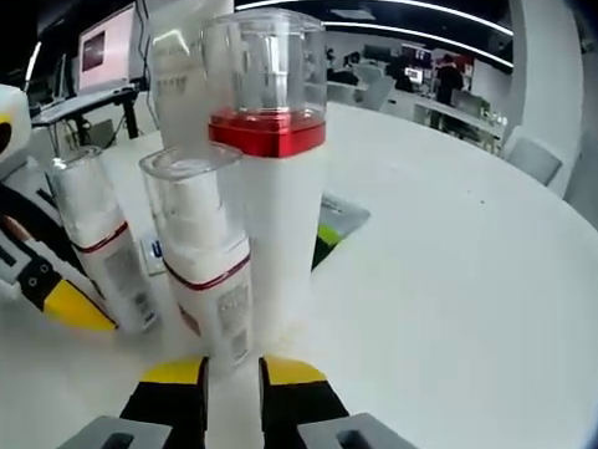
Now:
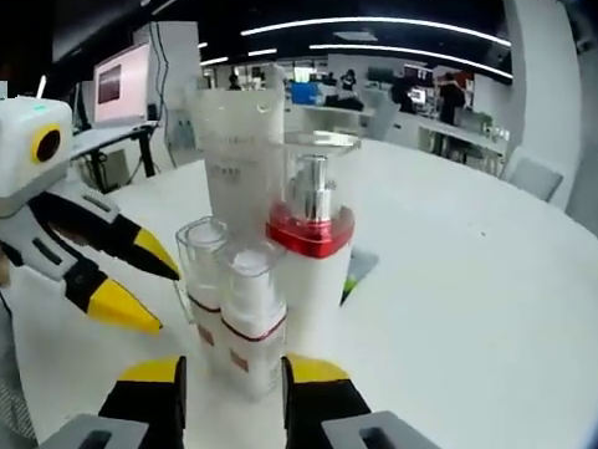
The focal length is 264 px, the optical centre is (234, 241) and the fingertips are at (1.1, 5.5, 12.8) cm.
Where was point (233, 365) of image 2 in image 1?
[183, 325]
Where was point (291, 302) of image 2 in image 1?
[253, 234]
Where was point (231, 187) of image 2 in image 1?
[178, 98]
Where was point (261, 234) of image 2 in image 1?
[206, 139]
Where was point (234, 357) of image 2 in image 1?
[183, 315]
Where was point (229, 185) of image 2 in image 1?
[176, 97]
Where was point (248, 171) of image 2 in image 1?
[194, 76]
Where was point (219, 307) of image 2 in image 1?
[161, 244]
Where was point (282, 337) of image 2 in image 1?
[247, 289]
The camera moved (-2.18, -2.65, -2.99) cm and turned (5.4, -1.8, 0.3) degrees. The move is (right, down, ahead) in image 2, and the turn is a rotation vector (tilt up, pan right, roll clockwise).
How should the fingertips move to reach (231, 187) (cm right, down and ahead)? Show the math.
Match in image 1: (178, 98)
Lens distortion: too large to triangulate
Depth ≈ 14.9 cm
Right of the camera = (x - centre x) × depth / focal length = (231 - 234) × 14.9 / 264 = -0.2 cm
Down from the camera = (y - centre y) × depth / focal length = (187 - 241) × 14.9 / 264 = -3.0 cm
From the fingertips = (right, down, depth) - fingertips = (-0.2, -3.0, 14.9) - (1.1, 5.5, 12.8) = (-1.3, -8.5, 2.1) cm
Between the fingers? no
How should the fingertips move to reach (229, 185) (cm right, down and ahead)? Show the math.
Match in image 1: (176, 97)
Lens distortion: too large to triangulate
Depth ≈ 14.9 cm
Right of the camera = (x - centre x) × depth / focal length = (229 - 234) × 14.9 / 264 = -0.3 cm
Down from the camera = (y - centre y) × depth / focal length = (185 - 241) × 14.9 / 264 = -3.2 cm
From the fingertips = (right, down, depth) - fingertips = (-0.3, -3.2, 14.9) - (1.1, 5.5, 12.8) = (-1.4, -8.7, 2.1) cm
Between the fingers? no
